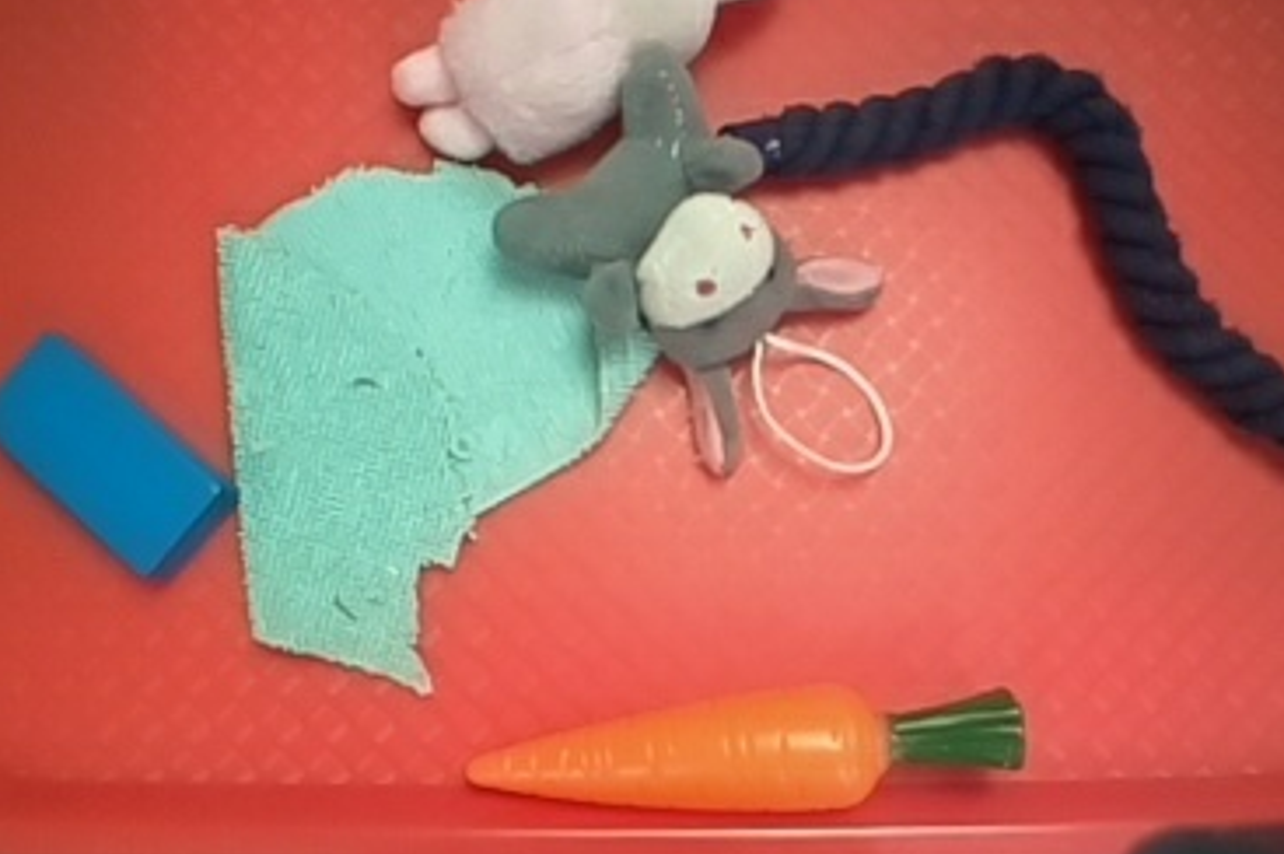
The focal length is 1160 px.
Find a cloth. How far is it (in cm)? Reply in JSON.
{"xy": [379, 407], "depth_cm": 27.6}
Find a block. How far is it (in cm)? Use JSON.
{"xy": [106, 453], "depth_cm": 26.6}
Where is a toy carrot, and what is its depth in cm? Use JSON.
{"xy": [725, 747], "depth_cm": 25.7}
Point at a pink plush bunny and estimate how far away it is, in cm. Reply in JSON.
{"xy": [568, 26], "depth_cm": 25.3}
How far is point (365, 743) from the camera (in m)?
0.275
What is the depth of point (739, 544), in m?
0.280
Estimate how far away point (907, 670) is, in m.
0.279
